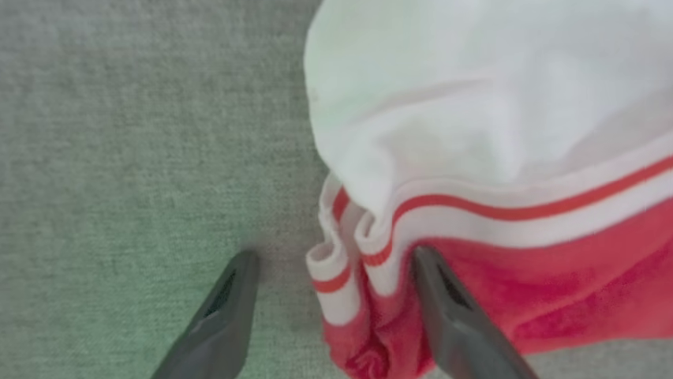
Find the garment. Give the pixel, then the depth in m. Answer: (360, 339), 0.104 m
